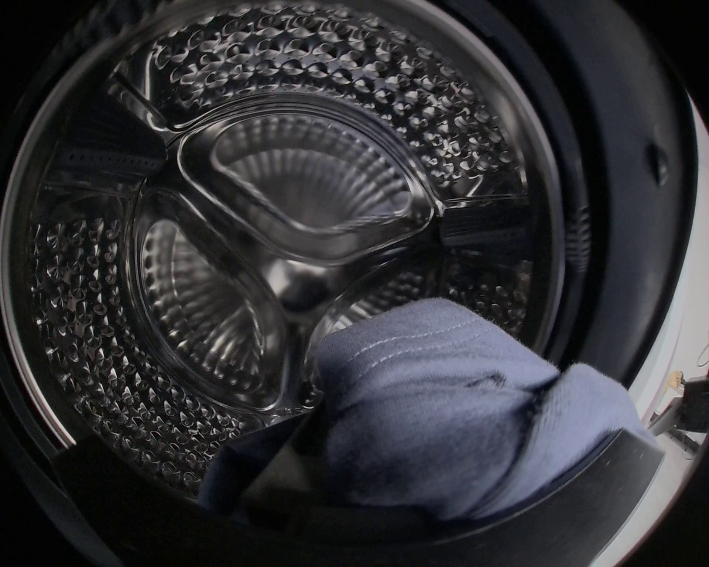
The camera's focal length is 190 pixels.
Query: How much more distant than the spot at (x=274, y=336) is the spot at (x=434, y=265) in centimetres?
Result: 6.8 centimetres, approximately.
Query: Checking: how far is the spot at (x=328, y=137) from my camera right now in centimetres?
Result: Around 21.5 centimetres.
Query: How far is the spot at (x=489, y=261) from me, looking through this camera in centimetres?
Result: 24.6 centimetres.
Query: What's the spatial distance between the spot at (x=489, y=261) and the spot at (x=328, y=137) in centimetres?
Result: The distance is about 28.3 centimetres.
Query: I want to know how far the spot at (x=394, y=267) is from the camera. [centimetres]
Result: The spot at (x=394, y=267) sits about 28.7 centimetres away.
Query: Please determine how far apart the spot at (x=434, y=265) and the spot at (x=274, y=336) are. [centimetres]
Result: My estimate is 27.9 centimetres.
